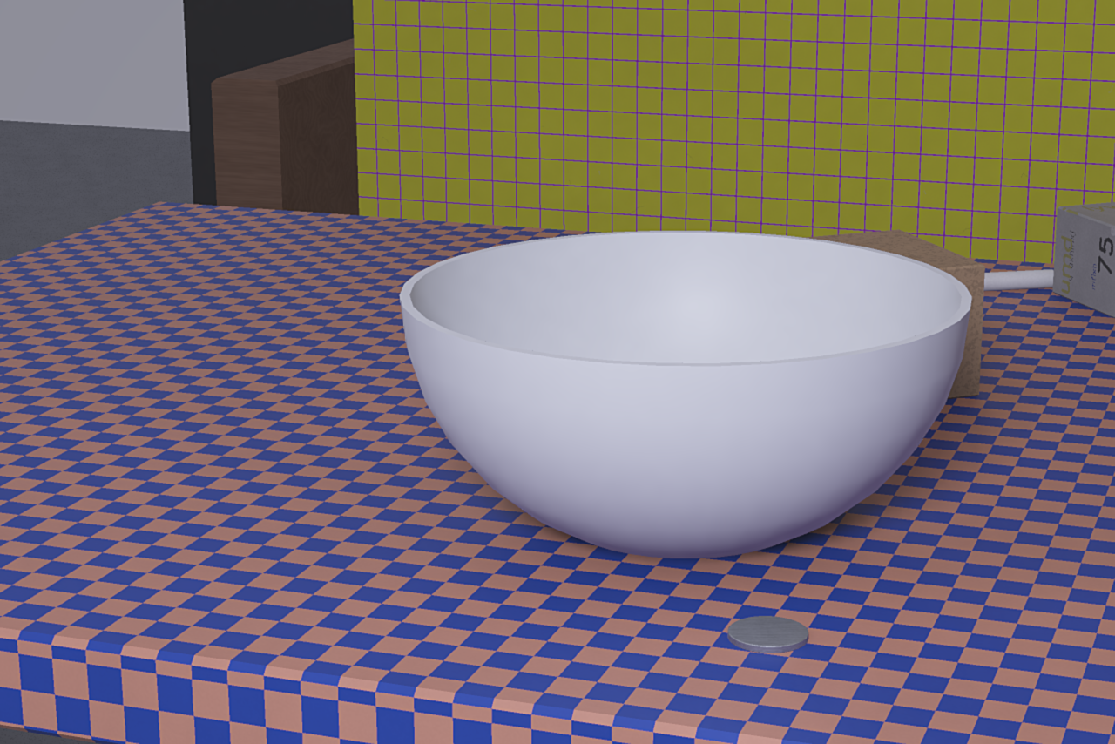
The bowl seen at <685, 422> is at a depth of 0.597 m.
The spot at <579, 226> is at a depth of 1.394 m.
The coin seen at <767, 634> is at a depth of 0.595 m.
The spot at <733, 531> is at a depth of 0.629 m.
